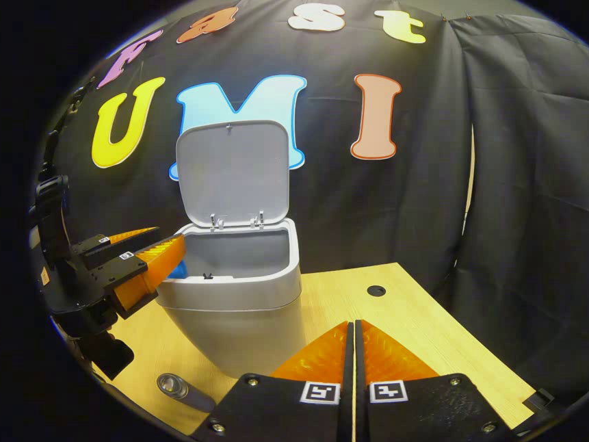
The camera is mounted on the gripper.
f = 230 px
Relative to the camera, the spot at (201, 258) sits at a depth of 38.7cm.
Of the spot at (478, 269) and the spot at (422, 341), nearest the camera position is the spot at (422, 341).
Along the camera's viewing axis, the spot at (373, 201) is 60.5cm out.
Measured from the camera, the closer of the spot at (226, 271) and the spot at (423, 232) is the spot at (226, 271).
